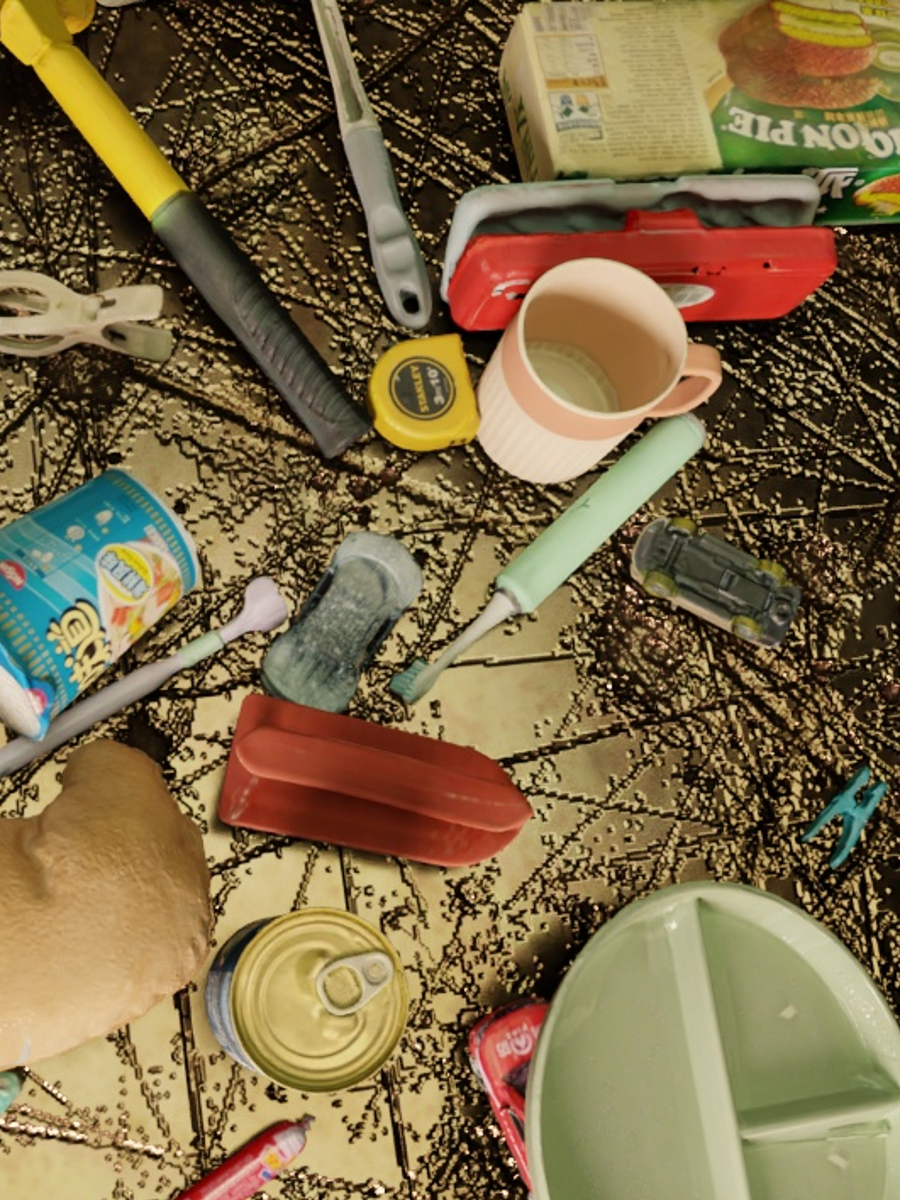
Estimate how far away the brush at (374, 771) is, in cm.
73.9
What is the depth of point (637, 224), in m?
0.791
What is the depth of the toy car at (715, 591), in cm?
81.2
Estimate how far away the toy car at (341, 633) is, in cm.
77.7
